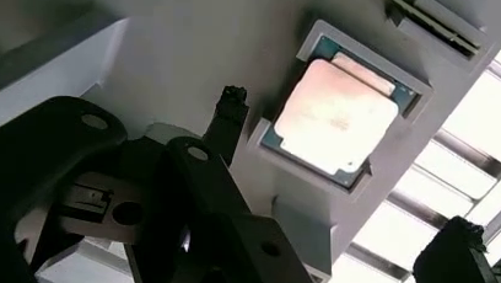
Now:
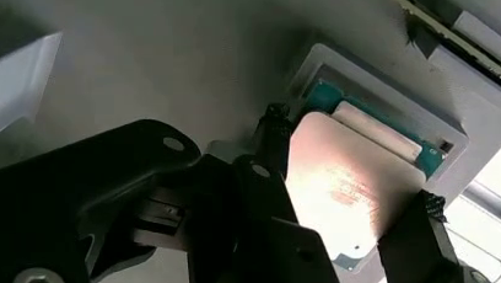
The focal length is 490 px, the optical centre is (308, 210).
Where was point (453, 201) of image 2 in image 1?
[427, 145]
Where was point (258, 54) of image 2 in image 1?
[275, 31]
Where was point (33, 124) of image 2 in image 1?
[104, 90]
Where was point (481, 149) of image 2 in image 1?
[446, 101]
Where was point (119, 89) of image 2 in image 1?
[170, 60]
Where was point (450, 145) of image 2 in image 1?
[419, 95]
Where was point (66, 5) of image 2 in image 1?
out of view
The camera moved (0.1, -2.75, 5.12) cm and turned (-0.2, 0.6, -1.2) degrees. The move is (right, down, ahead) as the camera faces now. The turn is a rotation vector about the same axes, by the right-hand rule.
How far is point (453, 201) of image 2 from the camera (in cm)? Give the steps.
In image 1: (427, 145)
Lens distortion: small
Without the rotation = (427, 145) rotated by (0.2, -0.6, 1.2) degrees = (423, 146)
Parallax in y = 146 − 201 = -55 px
Pixels from centre = 146 − 210 = -64 px
Depth = (focal length × move down − pixels from centre × move ahead) ÷ parallax = (490 × (-2.75) − (-64) × 5.12) ÷ (-55) = (-1347.5 − (-327.68)) ÷ (-55) = -1019.82 ÷ (-55) = 18.5 cm
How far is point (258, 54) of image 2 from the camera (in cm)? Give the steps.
In image 1: (275, 31)
Lens distortion: small
Without the rotation = (275, 31) rotated by (0.2, -0.6, 1.2) degrees = (274, 28)
Parallax in y = 28 − 54 = -26 px
Pixels from centre = 28 − 210 = -182 px
Depth = (focal length × move down − pixels from centre × move ahead) ÷ parallax = (490 × (-2.75) − (-182) × 5.12) ÷ (-26) = (-1347.5 − (-931.84)) ÷ (-26) = -415.66 ÷ (-26) = 16.0 cm
